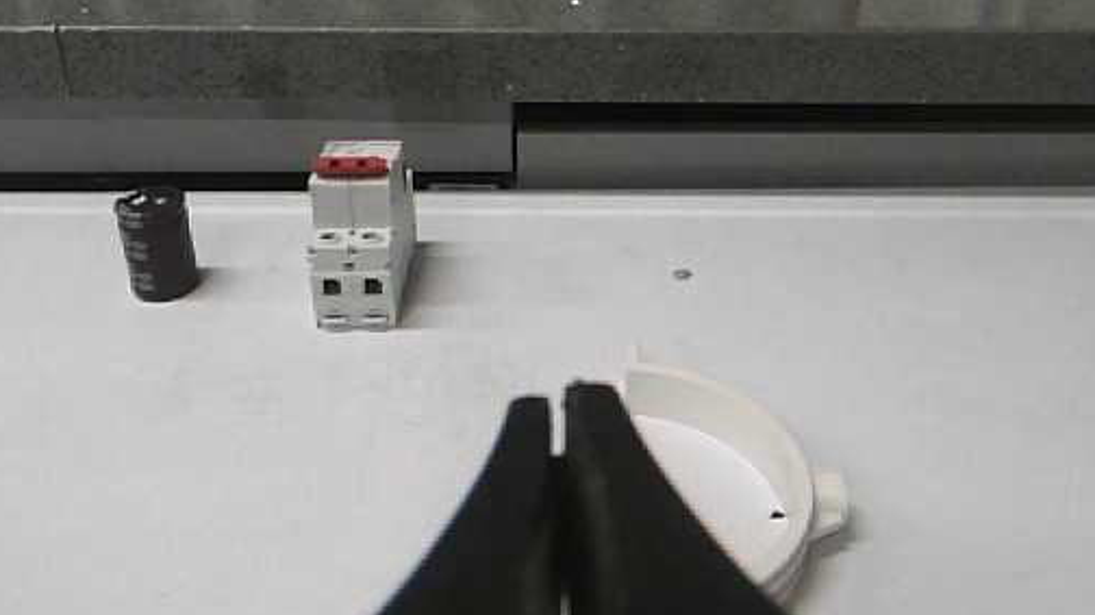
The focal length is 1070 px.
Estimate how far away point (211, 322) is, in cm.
47.8
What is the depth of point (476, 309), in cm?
48.6
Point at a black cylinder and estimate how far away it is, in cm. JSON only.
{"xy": [153, 218], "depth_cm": 47.6}
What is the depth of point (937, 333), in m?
0.466
